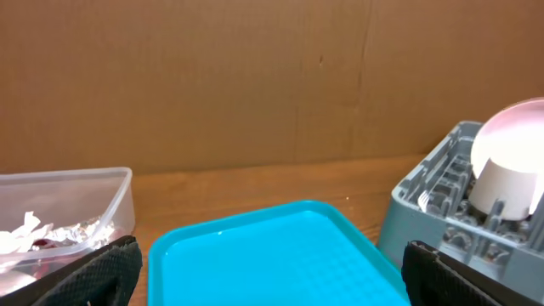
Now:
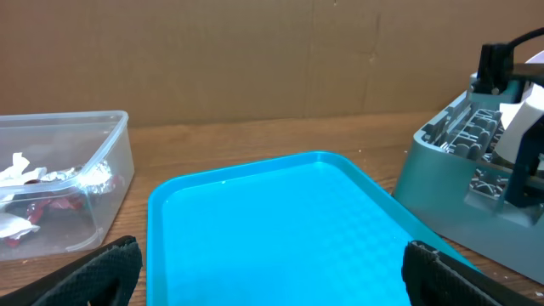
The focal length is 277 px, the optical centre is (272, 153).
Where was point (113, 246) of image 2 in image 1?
on the gripper
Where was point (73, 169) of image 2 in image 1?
[79, 225]
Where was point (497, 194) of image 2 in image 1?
[468, 246]
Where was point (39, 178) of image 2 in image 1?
[47, 235]
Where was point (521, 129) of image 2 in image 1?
[488, 182]
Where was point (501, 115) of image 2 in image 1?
[472, 167]
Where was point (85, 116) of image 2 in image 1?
[92, 172]
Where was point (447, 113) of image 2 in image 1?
[423, 166]
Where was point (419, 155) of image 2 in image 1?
[396, 212]
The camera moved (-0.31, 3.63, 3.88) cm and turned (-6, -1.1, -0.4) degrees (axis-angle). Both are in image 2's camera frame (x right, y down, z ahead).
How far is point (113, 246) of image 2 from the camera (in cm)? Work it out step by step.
In image 1: it moves with the camera, so can't triangulate
Depth by eye ~ 8.1 cm
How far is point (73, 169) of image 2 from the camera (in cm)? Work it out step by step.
In image 1: (79, 225)
Lens distortion: small
Without the rotation = (79, 225) rotated by (6, 1.1, 0.4) degrees = (90, 193)
Shift in y = 193 - 169 = 24 px
Pixels from centre = 193 - 153 = 40 px
Depth = (focal length * move down - pixels from centre * move ahead) / shift = (277 * 3.63 - 40 * 3.88) / 24 = (1005.51 - 155.2) / 24 = 850.31 / 24 = 35.4 cm
